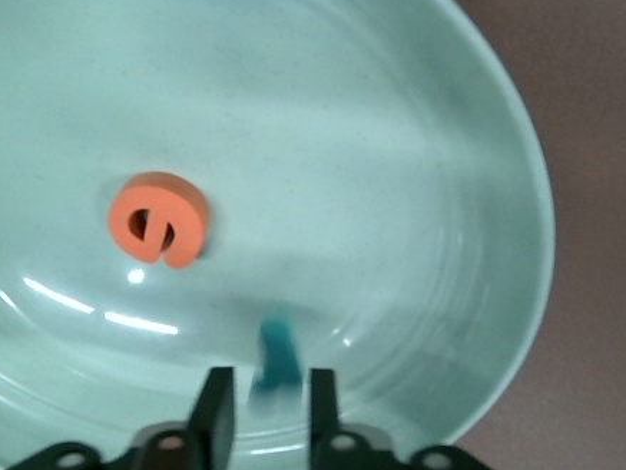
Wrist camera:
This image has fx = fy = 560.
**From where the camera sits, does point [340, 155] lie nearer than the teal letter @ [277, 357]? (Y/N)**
Y

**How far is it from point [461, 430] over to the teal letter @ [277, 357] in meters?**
0.059 m

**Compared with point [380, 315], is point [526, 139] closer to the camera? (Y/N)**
Y

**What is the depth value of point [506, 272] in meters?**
0.138 m

